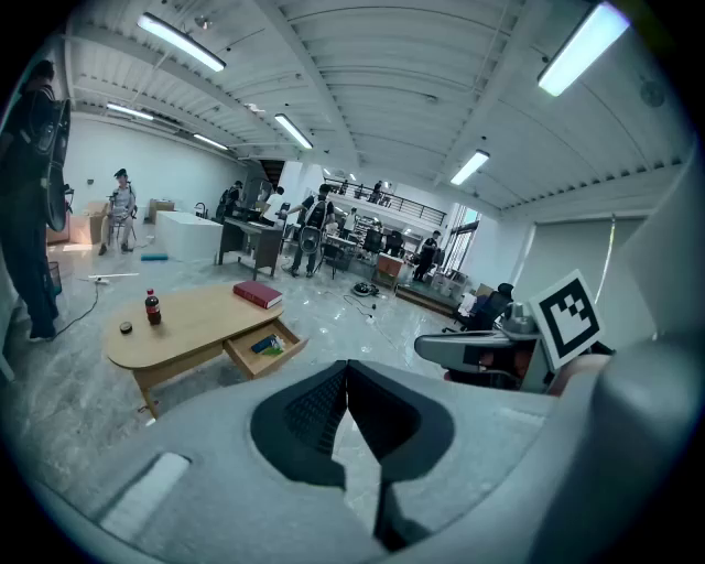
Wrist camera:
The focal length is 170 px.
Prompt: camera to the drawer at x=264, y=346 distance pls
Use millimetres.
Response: 787

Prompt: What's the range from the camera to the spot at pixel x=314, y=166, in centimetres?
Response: 444.5

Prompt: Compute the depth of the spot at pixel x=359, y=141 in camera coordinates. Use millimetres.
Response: 2843

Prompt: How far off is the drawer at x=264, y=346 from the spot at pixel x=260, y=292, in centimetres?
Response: 35.1

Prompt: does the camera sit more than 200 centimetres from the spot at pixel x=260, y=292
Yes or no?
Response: No.

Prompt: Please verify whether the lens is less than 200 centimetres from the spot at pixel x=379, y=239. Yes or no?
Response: No.

